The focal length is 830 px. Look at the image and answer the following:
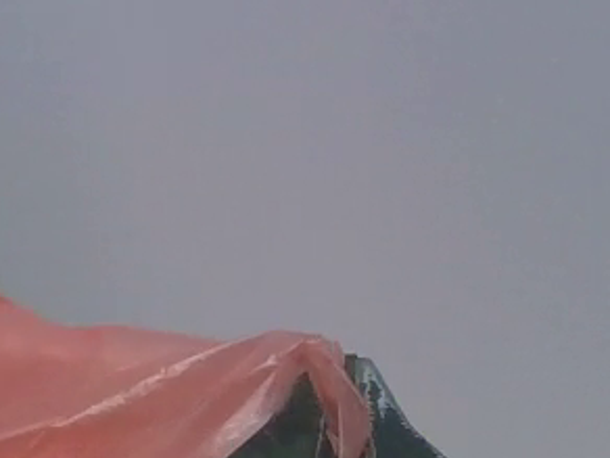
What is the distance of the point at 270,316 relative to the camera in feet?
1.45

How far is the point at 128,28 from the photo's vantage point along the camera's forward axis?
396 millimetres

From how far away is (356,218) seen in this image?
0.38 meters

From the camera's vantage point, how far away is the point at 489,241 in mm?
352

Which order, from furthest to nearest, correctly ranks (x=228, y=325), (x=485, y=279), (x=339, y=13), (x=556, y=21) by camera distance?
(x=228, y=325) → (x=485, y=279) → (x=339, y=13) → (x=556, y=21)

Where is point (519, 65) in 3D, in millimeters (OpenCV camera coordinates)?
(81, -61, 309)

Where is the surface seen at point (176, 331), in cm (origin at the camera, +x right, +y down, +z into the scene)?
(-7.6, 6.1, 48.8)

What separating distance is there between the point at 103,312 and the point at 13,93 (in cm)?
14.2

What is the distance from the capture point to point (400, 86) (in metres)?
0.34

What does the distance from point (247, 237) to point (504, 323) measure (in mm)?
137

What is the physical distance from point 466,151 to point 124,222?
0.694 ft

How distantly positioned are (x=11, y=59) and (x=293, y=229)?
0.18 m

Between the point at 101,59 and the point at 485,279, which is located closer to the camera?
the point at 485,279

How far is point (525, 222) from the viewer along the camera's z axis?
339 millimetres

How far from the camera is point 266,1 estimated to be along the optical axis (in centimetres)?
35.1

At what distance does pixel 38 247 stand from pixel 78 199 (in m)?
0.06

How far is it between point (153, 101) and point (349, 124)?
0.11 m

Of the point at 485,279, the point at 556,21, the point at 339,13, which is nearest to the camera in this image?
the point at 556,21

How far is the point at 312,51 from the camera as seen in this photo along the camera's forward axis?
35.2cm

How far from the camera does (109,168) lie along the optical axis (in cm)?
44.8

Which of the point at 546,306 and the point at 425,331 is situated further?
the point at 425,331

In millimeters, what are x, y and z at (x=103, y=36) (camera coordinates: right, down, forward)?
(-96, -92, 406)

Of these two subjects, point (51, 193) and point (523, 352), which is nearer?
point (523, 352)
